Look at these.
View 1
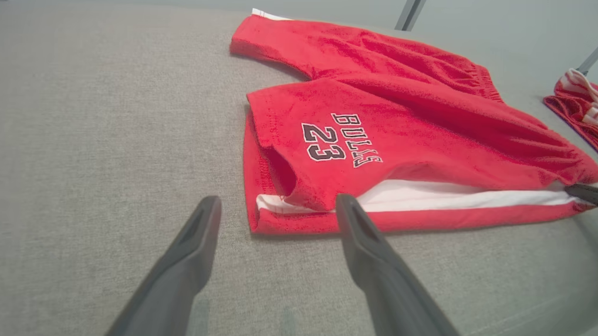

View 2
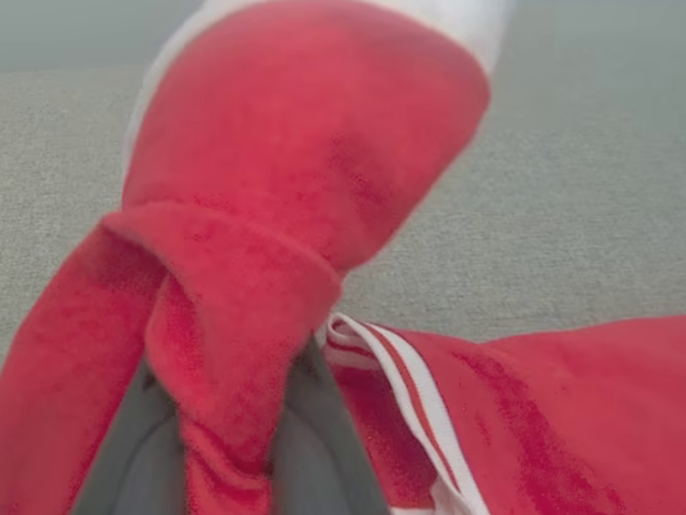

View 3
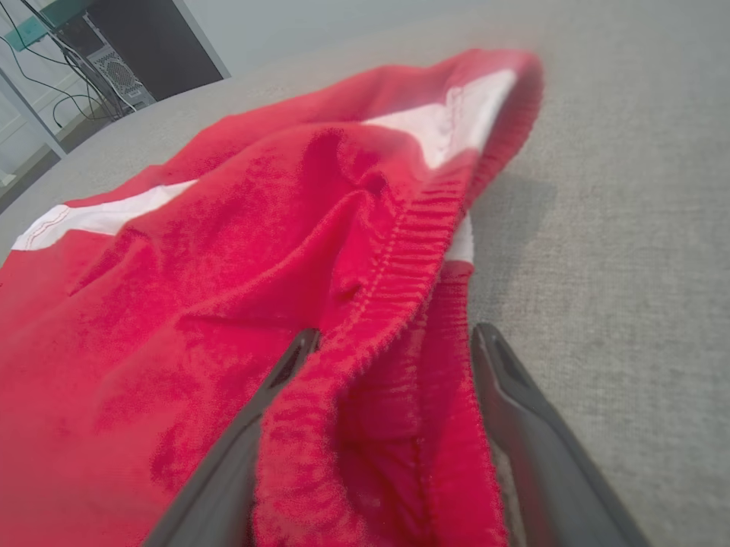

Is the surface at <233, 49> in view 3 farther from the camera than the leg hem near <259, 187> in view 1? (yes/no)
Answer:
Yes
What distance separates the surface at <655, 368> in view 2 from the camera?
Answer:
~8.9 in
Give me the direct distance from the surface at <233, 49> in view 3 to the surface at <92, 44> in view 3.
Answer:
~26.8 in
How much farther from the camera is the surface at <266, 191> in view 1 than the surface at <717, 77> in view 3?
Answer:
2.7 in
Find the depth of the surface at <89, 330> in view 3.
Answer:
~5.5 in
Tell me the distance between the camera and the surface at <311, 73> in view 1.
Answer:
~11.4 in
